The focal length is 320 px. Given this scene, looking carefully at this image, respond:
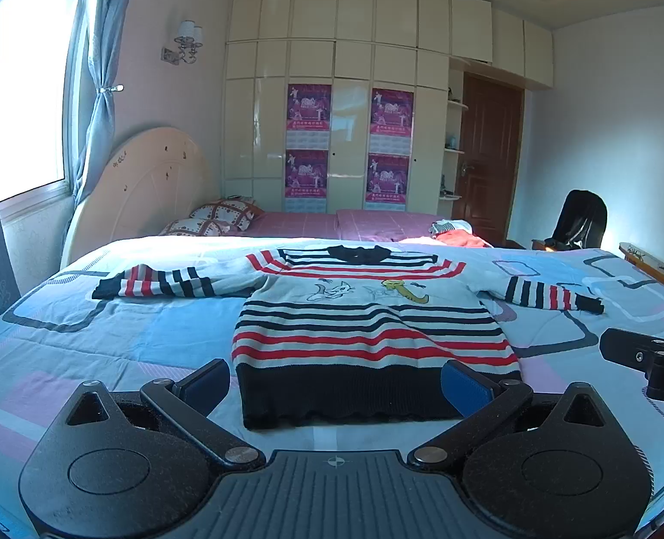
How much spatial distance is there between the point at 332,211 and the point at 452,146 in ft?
4.85

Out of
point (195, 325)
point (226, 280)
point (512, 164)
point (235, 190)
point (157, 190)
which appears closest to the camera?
point (195, 325)

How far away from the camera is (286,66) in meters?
2.44

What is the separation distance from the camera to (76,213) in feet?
3.04

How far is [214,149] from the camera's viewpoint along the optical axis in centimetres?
251.6

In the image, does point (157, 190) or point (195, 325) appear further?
point (157, 190)

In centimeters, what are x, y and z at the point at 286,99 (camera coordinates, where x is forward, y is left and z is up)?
(257.6, 40.3, 151.1)

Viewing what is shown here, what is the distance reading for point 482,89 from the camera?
292.7cm

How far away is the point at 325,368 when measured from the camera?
15.57 inches

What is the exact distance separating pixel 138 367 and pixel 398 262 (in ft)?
1.95

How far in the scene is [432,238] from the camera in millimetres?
1848

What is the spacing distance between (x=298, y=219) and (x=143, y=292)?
1.83 meters

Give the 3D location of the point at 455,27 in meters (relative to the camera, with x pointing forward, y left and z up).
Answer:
(2.270, -1.150, 2.324)

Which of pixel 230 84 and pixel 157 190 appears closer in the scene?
pixel 157 190

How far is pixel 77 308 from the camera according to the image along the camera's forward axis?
469 mm

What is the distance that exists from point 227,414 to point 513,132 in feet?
13.24

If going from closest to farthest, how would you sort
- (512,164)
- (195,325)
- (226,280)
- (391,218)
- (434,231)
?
(195,325) < (226,280) < (434,231) < (391,218) < (512,164)

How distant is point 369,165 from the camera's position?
287.0cm

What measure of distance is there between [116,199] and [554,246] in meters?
3.23

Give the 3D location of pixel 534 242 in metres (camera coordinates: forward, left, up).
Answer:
(2.612, -1.899, 0.275)

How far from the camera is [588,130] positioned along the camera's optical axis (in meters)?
2.10

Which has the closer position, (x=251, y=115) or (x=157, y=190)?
(x=157, y=190)

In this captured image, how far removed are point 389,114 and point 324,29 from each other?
3.318ft
